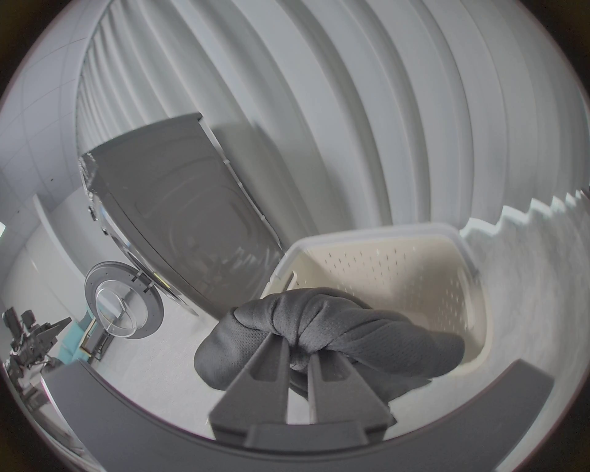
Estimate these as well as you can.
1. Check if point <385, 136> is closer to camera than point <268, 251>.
Yep
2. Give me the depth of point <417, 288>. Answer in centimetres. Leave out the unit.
34.3
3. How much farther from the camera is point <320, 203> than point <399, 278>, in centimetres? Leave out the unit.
32.1
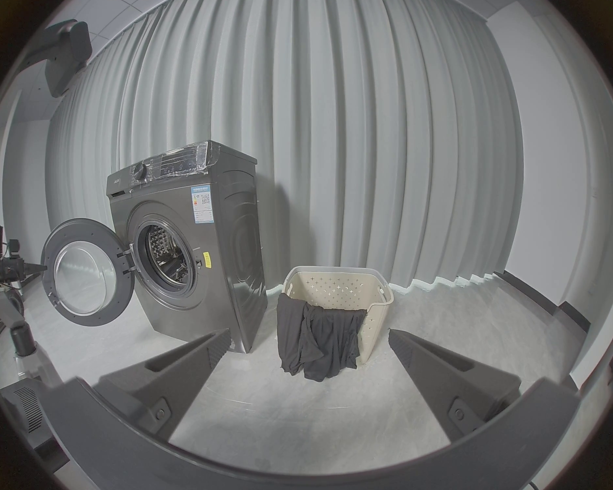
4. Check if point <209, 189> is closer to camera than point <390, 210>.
Yep
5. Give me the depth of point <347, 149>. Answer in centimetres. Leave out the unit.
88.8
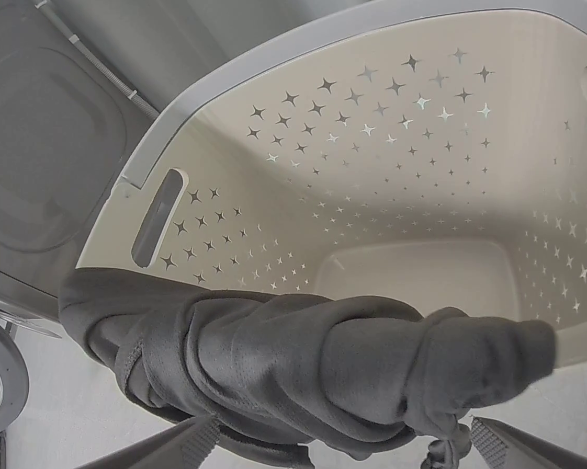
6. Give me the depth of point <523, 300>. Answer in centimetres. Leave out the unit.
27.1
